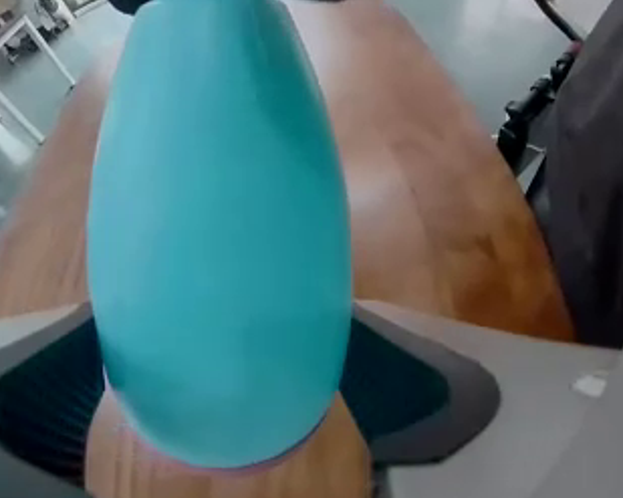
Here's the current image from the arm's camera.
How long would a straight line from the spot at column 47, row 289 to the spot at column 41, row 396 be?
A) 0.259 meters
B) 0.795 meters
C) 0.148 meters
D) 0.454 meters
A
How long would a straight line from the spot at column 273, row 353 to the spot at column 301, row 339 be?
0.009 meters
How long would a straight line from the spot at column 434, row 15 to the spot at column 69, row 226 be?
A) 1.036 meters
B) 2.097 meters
B
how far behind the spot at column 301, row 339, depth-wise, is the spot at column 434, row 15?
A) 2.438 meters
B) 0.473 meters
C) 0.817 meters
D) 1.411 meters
D
